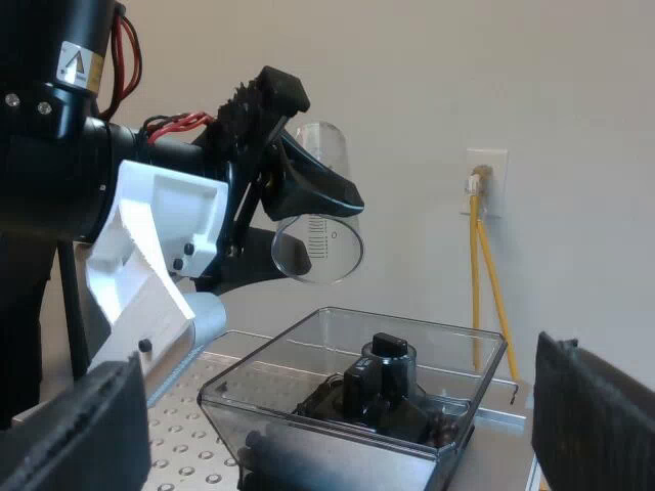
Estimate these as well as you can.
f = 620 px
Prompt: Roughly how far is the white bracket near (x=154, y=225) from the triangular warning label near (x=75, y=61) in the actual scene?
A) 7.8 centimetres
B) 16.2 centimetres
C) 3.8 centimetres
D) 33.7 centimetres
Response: A) 7.8 centimetres

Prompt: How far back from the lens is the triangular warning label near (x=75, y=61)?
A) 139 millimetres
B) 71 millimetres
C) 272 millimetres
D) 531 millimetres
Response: C) 272 millimetres

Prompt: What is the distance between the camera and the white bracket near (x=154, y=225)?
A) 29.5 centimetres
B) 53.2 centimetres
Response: A) 29.5 centimetres

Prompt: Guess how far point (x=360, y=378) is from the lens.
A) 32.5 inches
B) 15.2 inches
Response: B) 15.2 inches

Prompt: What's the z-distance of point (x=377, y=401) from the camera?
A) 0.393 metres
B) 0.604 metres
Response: A) 0.393 metres

